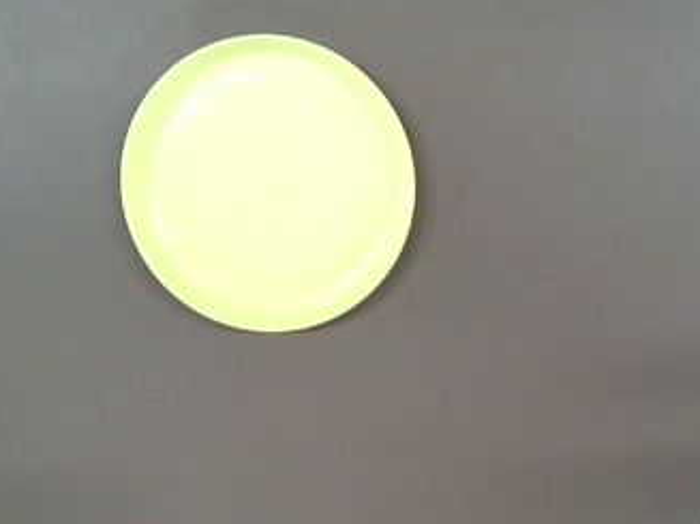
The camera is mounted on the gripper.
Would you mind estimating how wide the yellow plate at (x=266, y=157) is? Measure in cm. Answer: 18.6cm.
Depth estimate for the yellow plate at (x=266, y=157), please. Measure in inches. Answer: 21.0in.
